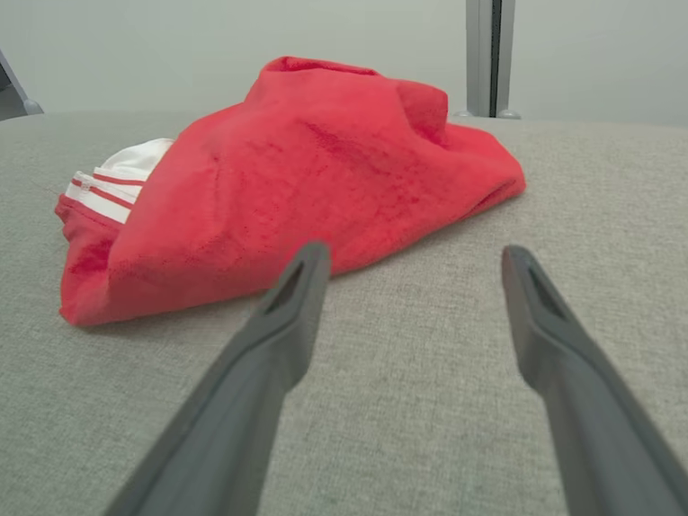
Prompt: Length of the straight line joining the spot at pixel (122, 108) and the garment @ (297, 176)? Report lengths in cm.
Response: 88.0 cm

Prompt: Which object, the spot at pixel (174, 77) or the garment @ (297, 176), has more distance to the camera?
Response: the spot at pixel (174, 77)

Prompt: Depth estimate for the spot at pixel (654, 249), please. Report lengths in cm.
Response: 20.2 cm

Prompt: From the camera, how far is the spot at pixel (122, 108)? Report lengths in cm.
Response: 94.0 cm

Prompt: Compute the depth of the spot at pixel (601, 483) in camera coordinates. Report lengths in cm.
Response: 5.7 cm

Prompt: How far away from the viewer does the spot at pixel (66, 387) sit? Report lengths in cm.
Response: 21.4 cm

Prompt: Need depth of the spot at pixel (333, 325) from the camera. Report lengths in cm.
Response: 20.6 cm

